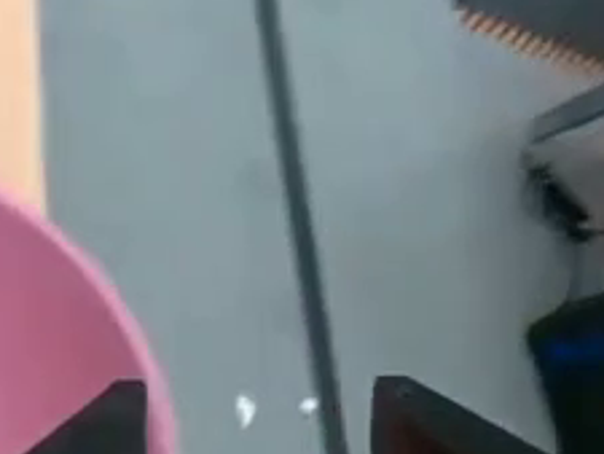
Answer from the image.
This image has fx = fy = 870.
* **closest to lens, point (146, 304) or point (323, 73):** point (146, 304)
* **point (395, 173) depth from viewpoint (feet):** 7
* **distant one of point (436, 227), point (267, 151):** point (436, 227)
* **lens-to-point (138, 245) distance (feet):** 5
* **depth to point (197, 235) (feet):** 6
